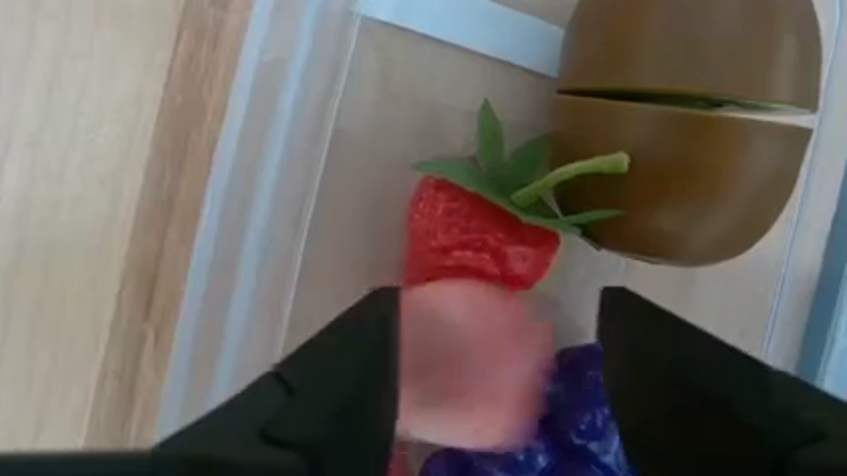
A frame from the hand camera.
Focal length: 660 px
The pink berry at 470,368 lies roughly 14 mm from the fingertips.
